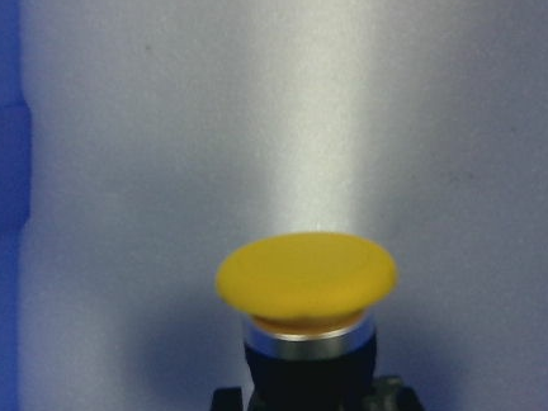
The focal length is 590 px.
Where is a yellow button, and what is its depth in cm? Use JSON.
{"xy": [297, 280], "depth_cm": 13.5}
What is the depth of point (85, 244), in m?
0.173
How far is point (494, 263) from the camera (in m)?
0.174
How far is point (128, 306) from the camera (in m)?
0.177
